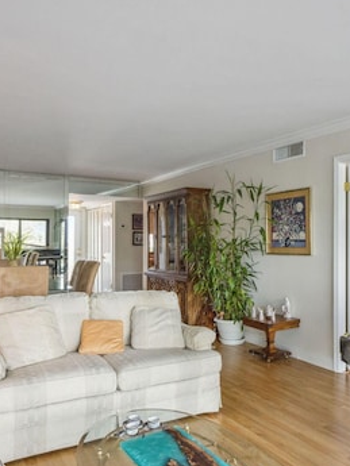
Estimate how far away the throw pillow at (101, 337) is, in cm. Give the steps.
Edge pixels: (79, 338), (124, 339)
True size ~ 34.8 cm
Apparent size = sqrt((124 - 79)**2 + (339 - 338)**2) = 45 px
Focal length ~ 410 px
Distance = focal length * true size / apparent size = 410 * 34.8 / 45 = 317.1 cm
